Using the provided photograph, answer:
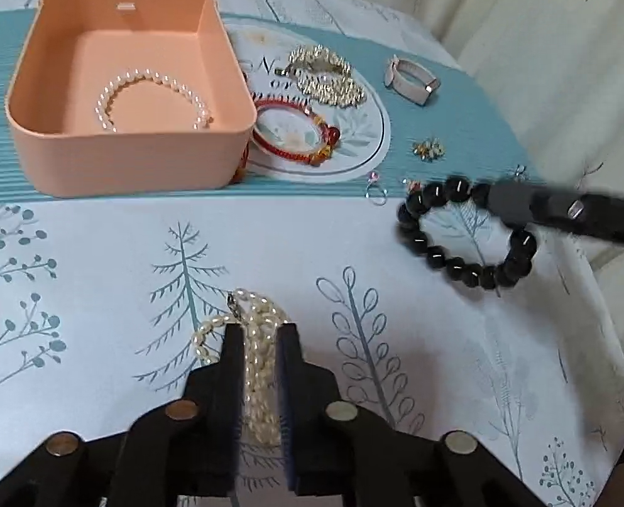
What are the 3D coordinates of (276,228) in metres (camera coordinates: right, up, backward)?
(-0.020, 0.013, -0.213)

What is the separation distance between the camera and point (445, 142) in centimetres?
34.2

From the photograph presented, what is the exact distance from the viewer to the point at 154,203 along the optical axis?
0.620 ft

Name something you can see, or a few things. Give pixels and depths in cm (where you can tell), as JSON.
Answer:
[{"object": "pink watch", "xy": [413, 80]}, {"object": "red bracelet", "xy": [293, 134]}, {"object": "pearl bracelet", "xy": [155, 90]}, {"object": "white pearl necklace", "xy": [259, 366]}, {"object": "pink box", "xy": [130, 165], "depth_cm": 16.8}]

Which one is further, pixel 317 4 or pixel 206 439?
pixel 317 4

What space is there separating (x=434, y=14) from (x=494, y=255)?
1.545 ft

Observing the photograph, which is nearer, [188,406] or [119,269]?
[188,406]

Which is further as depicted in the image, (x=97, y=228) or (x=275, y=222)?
(x=275, y=222)

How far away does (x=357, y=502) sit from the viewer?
0.186ft

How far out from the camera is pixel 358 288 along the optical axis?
21.5 cm

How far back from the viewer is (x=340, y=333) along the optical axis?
0.646ft

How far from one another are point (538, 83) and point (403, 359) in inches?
16.16

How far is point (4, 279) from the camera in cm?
13.6

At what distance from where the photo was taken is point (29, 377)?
0.124 m

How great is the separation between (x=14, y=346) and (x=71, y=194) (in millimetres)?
83

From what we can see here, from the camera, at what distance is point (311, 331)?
0.191 m

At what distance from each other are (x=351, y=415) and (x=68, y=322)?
0.130 m

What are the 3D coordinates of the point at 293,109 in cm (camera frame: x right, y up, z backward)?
(-1.2, 10.5, -26.9)
